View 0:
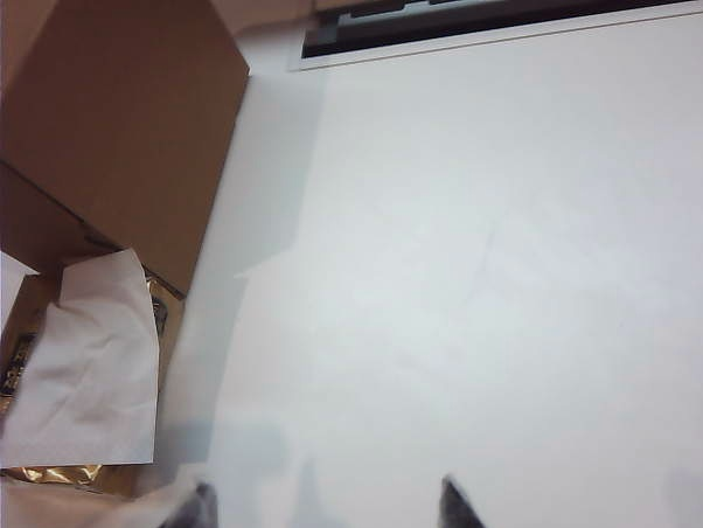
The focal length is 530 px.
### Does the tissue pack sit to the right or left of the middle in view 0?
left

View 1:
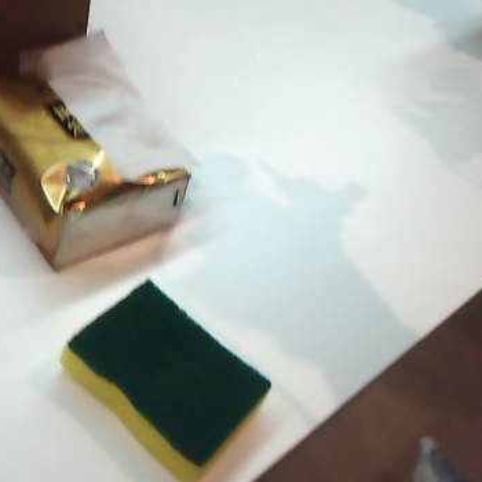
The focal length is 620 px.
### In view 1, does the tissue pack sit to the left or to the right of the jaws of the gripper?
left

